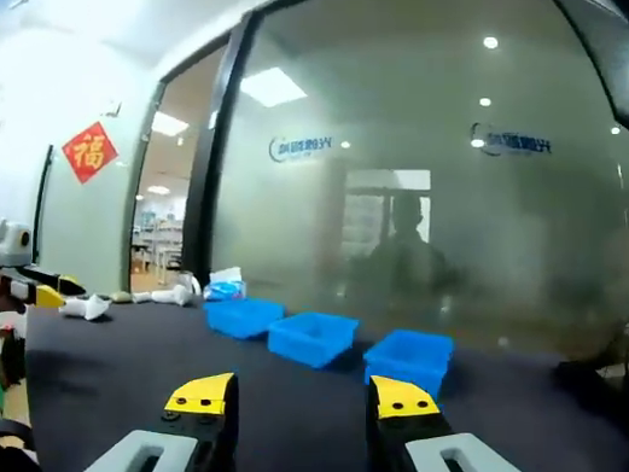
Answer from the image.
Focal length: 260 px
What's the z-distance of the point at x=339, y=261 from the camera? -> 70 cm from the camera.
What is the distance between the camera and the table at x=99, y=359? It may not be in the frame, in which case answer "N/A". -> Estimated at 25 cm.
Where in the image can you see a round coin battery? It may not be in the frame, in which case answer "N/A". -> N/A
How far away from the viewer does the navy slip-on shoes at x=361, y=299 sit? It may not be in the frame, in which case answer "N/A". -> N/A
